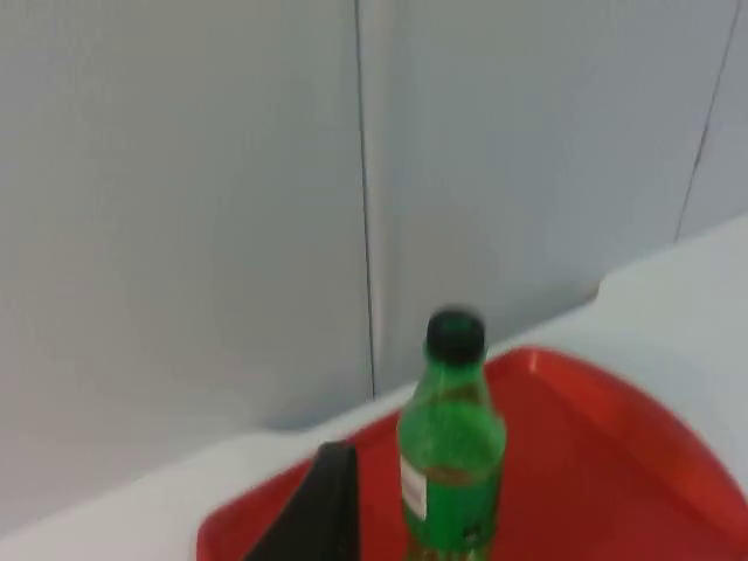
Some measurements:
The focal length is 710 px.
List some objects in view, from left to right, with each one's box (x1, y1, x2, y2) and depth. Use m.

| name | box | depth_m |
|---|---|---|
| red tray | [198, 348, 748, 561] | 0.574 |
| green bottle | [397, 307, 506, 561] | 0.368 |

